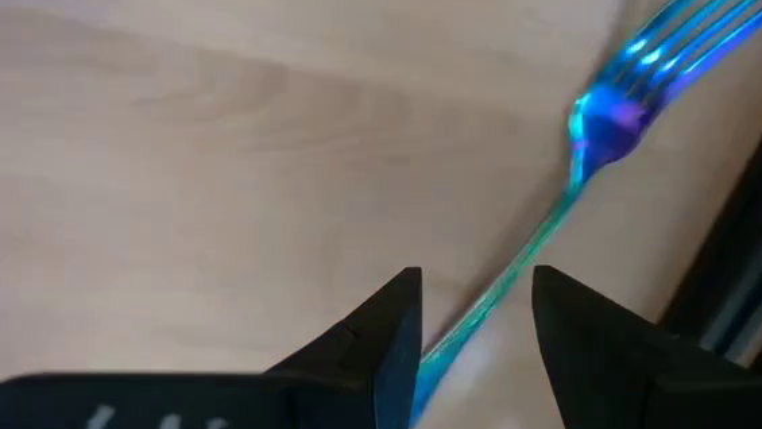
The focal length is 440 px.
- Do you need to move left to be aligned with the blue-handled fork at (614, 112)? Return a boolean.
- false
- On the wrist camera, does the arm need to shift up or down to be pointed dead at the blue-handled fork at (614, 112)?
- Camera frame says up.
- Forward distance along the approach axis, fingertips to the blue-handled fork at (614, 112)?
- 36 millimeters or so.
